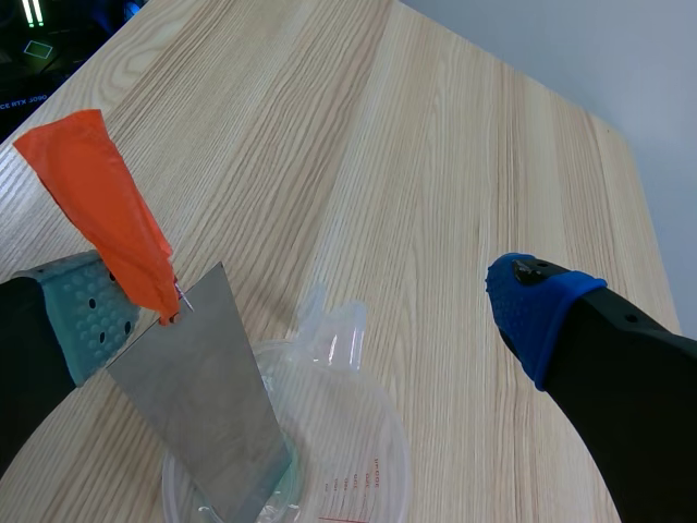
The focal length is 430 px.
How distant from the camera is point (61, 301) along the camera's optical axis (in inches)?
3.26

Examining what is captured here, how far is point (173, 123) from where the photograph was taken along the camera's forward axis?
0.314 m

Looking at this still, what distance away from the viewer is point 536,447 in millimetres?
305

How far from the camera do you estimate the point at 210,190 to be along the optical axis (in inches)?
11.80

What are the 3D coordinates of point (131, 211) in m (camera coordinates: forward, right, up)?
(0.091, -0.048, 0.010)

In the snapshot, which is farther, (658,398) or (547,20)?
(547,20)

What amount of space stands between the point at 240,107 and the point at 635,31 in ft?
1.736

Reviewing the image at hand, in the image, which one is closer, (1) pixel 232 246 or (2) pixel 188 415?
(2) pixel 188 415

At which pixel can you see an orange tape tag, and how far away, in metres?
[101, 207], 0.087 metres

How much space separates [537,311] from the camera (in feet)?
0.297

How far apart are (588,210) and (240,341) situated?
0.460 m

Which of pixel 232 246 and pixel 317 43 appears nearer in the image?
pixel 232 246

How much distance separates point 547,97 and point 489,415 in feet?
1.509

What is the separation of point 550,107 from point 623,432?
23.03 inches

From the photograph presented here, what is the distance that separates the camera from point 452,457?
0.276 m

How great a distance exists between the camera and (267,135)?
1.131ft

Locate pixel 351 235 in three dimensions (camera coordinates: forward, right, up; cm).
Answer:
(33.0, -0.3, 1.8)

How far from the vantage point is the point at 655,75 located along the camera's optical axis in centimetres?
55.5
